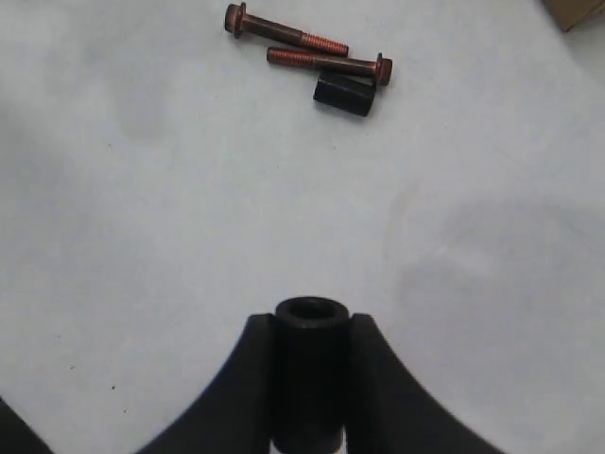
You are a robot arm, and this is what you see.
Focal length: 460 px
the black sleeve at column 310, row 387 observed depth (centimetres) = 10.5
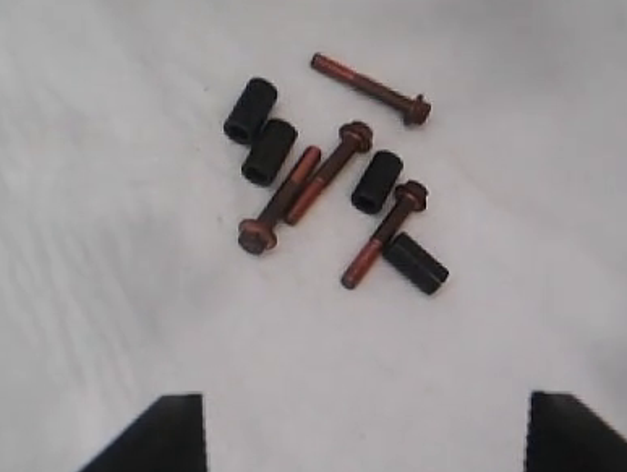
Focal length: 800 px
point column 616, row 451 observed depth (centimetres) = 9.4
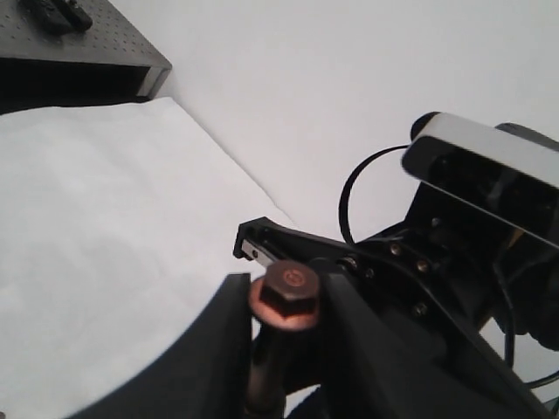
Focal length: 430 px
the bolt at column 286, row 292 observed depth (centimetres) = 9.9
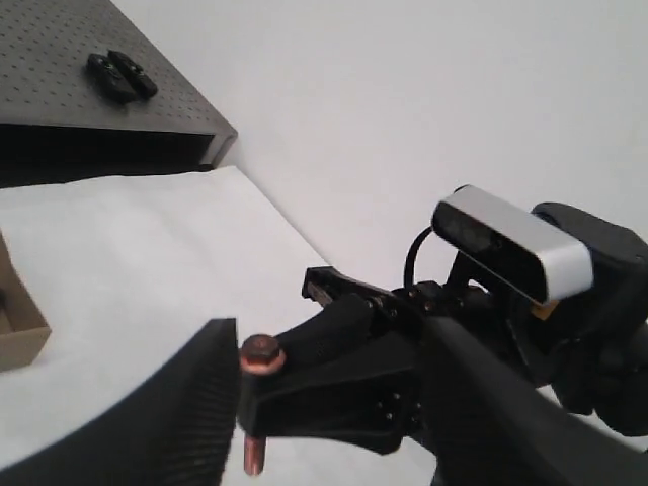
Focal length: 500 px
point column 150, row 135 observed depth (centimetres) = 75.2
